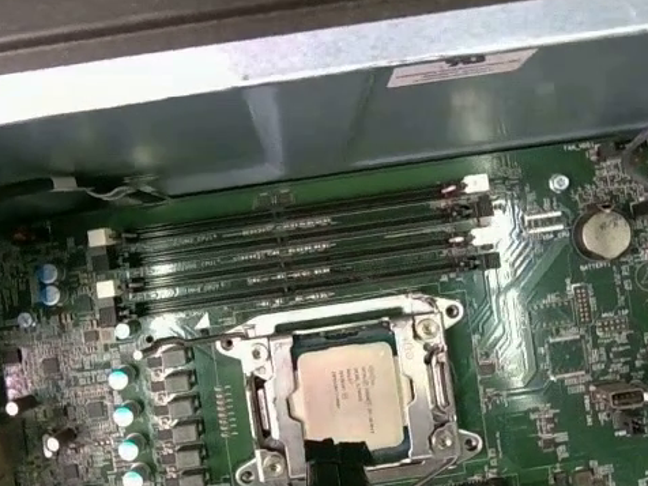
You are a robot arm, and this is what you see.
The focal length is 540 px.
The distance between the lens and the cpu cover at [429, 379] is 218 mm.
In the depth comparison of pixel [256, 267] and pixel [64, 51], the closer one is pixel [64, 51].
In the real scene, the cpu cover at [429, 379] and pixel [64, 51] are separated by 183 mm, point to point.
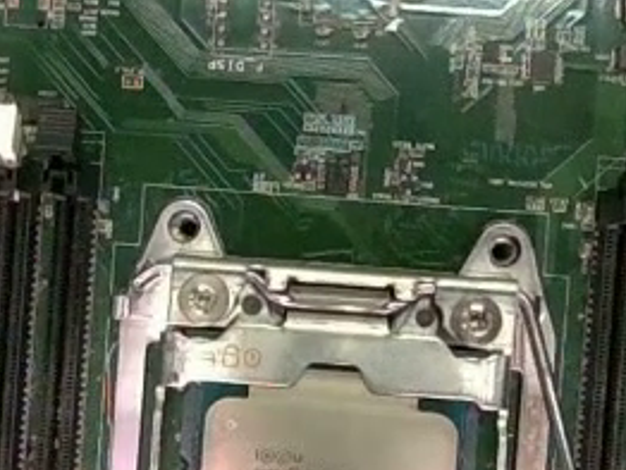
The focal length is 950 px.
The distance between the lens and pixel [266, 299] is 161 mm.
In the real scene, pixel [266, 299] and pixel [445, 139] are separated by 42 mm, point to point.
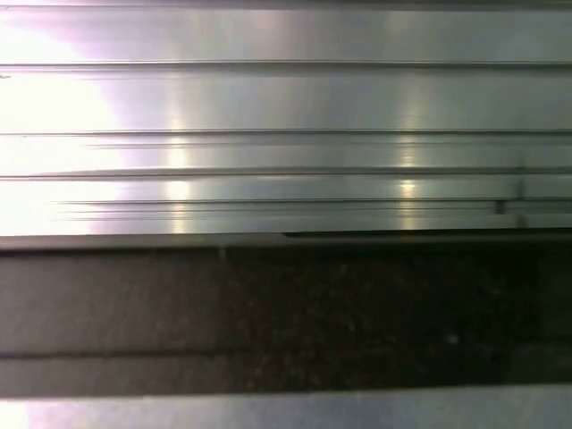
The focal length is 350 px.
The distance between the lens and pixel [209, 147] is 203 mm.
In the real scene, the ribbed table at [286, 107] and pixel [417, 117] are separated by 74 mm, point to point.
